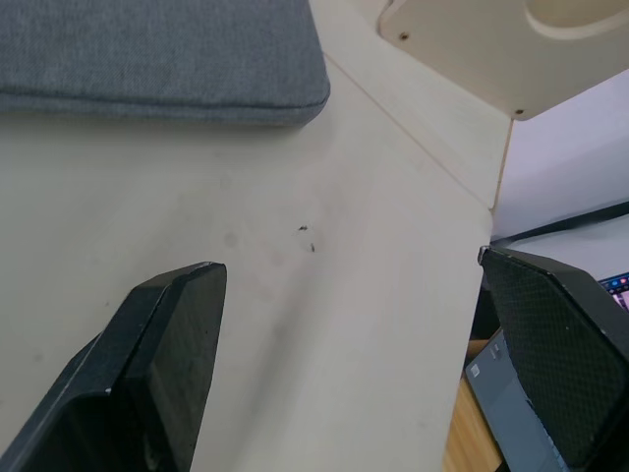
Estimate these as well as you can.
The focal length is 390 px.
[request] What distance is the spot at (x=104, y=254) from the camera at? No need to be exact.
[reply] 6 inches
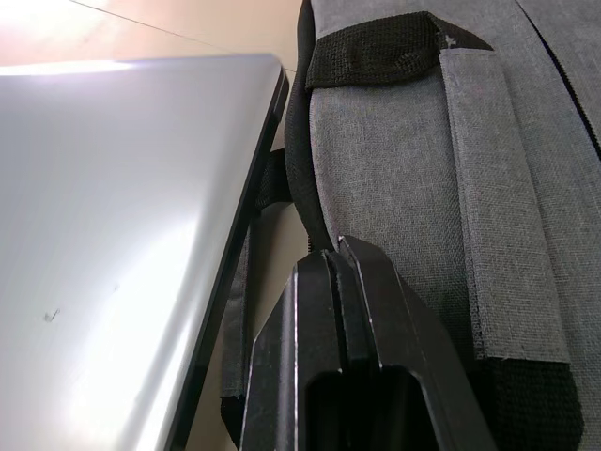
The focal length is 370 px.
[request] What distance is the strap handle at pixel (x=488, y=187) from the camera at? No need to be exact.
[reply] 4 inches
